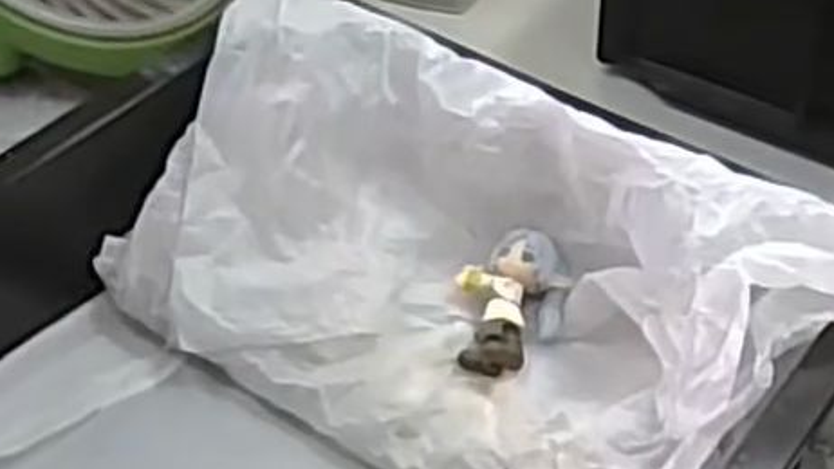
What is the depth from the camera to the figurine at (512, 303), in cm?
50.1
